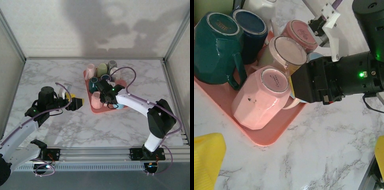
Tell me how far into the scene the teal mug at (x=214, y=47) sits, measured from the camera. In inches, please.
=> About 9.5in.
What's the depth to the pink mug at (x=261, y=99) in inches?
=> About 9.1in.
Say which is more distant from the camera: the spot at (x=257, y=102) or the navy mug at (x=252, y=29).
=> The navy mug at (x=252, y=29).
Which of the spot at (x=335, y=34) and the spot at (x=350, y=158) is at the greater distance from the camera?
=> The spot at (x=350, y=158).
